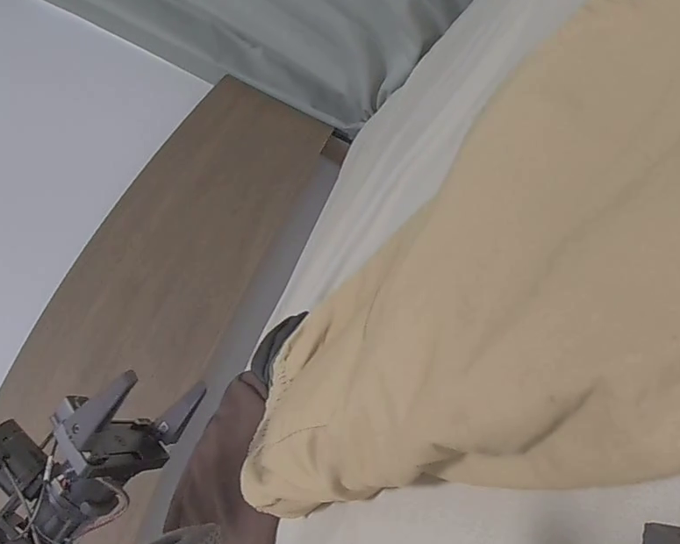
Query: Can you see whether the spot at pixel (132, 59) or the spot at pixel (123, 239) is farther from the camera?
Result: the spot at pixel (132, 59)
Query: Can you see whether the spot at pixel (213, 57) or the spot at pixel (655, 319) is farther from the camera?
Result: the spot at pixel (213, 57)
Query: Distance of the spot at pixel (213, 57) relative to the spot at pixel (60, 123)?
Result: approximately 0.49 m
